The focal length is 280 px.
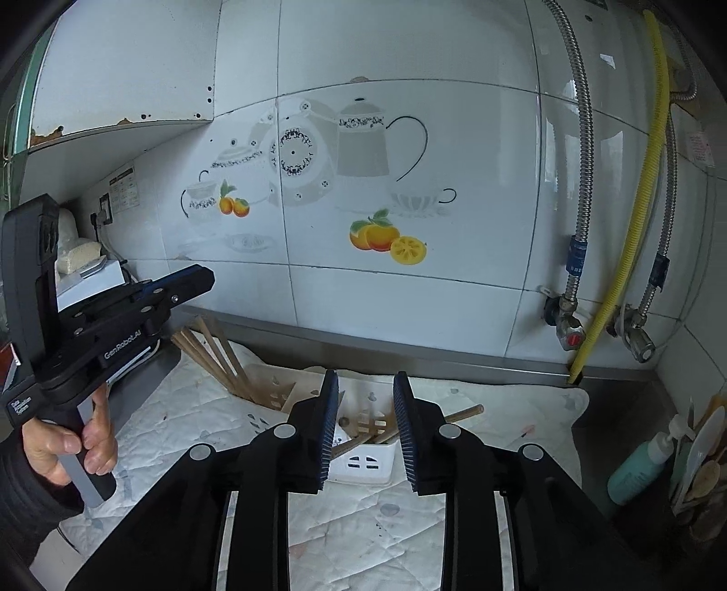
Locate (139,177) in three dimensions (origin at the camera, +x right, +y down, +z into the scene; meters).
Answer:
(-0.490, -0.289, 0.413)

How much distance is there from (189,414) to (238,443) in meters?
0.126

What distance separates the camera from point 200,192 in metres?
0.390

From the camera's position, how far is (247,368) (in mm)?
324

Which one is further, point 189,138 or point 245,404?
point 189,138

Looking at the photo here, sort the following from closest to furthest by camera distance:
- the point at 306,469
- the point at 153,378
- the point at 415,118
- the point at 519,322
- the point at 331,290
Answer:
the point at 306,469 → the point at 415,118 → the point at 519,322 → the point at 331,290 → the point at 153,378

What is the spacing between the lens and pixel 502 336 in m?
0.357

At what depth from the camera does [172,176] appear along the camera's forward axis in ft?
1.275

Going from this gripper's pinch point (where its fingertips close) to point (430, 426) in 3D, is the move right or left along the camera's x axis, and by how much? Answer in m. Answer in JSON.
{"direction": "right", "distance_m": 0.022}

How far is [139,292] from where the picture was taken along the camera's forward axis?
0.513ft

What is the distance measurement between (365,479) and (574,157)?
47.3cm

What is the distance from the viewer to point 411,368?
40.0 cm

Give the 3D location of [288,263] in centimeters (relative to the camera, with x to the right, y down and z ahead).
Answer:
(-11.1, -6.9, 40.7)

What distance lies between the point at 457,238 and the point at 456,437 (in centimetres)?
28.4

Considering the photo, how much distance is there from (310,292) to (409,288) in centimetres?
15.0

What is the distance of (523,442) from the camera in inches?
13.73

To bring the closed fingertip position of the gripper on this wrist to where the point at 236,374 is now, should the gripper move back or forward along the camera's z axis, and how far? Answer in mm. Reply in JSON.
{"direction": "forward", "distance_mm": 154}

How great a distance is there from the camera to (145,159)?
0.388 meters

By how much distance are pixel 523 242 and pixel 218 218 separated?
45.4 centimetres

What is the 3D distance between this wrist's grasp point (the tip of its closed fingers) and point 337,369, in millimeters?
322

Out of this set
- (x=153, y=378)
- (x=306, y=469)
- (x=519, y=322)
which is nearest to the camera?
(x=306, y=469)

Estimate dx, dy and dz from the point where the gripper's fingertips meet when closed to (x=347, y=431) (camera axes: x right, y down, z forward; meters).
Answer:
(-0.016, 0.088, 0.137)

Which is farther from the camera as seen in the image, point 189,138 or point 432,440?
point 189,138

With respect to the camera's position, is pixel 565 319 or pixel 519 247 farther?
pixel 519 247

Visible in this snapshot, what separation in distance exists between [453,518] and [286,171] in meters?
0.391

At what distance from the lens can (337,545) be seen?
24.0 cm

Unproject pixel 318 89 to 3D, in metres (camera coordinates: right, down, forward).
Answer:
(-0.056, -0.276, 0.269)
